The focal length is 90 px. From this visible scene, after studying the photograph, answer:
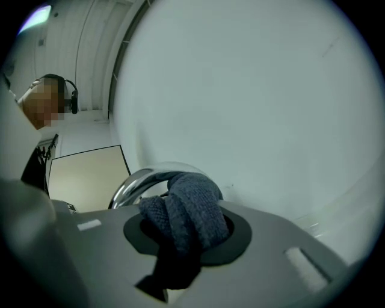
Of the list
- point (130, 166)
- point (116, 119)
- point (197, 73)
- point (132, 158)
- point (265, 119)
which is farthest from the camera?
point (116, 119)

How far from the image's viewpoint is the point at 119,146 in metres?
0.991

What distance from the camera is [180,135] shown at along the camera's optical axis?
0.827 feet

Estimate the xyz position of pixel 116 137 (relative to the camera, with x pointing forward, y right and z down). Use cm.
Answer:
(113.1, -109.2, -21.6)

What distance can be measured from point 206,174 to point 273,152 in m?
0.146

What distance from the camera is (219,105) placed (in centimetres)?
16.2

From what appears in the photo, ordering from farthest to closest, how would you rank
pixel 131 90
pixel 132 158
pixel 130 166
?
pixel 130 166 > pixel 132 158 > pixel 131 90

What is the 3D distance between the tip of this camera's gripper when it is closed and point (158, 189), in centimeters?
40.1

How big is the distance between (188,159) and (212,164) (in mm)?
73

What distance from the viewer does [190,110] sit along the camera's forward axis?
21.0 cm

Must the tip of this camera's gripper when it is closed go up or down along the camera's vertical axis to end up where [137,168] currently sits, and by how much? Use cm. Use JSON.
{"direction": "down", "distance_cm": 7.4}

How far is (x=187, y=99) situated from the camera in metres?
0.210

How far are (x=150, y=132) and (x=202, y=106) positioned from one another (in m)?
0.278

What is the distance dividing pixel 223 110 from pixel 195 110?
0.070 metres

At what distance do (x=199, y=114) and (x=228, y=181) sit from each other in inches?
6.32

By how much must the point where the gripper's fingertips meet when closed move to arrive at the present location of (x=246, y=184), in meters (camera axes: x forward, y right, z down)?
(0.047, 0.116, 0.010)

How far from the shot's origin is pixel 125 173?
2.673 feet

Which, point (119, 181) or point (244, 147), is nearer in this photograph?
point (244, 147)

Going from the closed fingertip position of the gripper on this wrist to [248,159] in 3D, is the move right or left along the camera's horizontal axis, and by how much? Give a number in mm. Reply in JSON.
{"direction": "right", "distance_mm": 111}

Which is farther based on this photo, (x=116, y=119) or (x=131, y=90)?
(x=116, y=119)

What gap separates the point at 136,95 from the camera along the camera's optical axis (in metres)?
0.438

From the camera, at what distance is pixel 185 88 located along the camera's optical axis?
207 millimetres

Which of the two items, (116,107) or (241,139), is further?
(116,107)

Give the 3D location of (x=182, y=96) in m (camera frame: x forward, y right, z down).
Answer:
(0.220, -0.022, -0.148)

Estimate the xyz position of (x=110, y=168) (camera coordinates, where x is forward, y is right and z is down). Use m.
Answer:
(0.754, -0.828, 0.175)

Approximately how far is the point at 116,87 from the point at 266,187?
6.451 ft

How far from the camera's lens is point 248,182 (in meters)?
0.150
